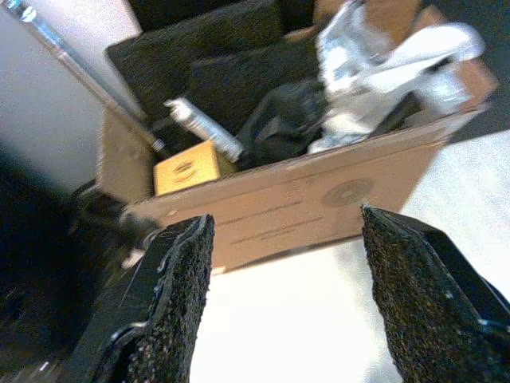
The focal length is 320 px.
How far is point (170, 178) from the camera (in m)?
0.47
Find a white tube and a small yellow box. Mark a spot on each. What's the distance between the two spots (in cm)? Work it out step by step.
White tube: pixel (202, 127), depth ≈ 43.6 cm
Small yellow box: pixel (186, 167), depth ≈ 47.2 cm
Offset across the image ≈ 6.0 cm
Depth offset = 47.2 - 43.6 = 3.6 cm
Straight-line distance = √(offset across the image² + depth offset²) = √(6.0² + 3.6²) = 7.0 cm
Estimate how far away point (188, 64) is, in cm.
44.8
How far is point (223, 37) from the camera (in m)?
0.43
